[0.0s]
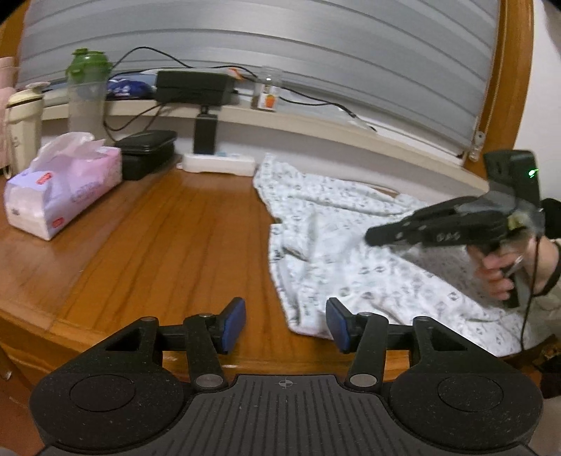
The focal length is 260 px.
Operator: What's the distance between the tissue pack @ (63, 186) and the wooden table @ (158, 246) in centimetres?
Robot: About 13.2 cm
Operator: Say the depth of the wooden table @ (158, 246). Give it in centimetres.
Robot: About 23.4 cm
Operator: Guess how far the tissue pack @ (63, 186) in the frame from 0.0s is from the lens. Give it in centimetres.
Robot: About 19.8 cm
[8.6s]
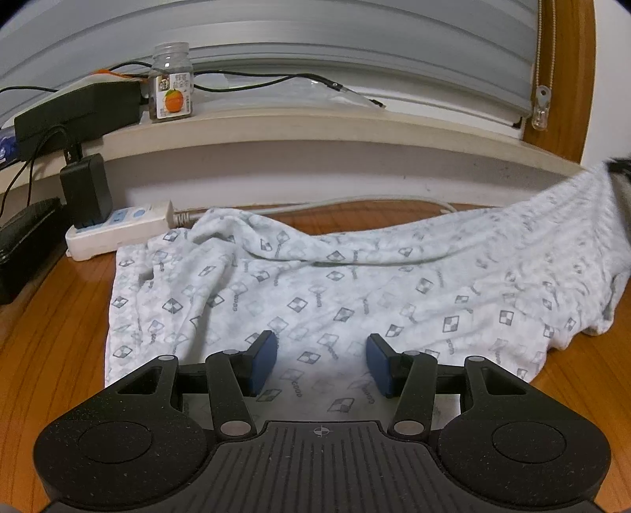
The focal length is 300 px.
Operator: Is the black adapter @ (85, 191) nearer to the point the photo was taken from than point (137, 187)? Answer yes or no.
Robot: Yes
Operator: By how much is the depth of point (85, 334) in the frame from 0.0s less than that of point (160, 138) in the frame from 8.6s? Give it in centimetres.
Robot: 10.3 cm
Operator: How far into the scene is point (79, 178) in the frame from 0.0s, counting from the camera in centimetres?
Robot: About 22.4 cm
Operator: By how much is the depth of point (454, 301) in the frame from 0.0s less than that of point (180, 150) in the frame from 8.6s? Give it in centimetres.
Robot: 6.7 cm
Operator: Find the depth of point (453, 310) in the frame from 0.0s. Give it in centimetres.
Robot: About 21.0 cm
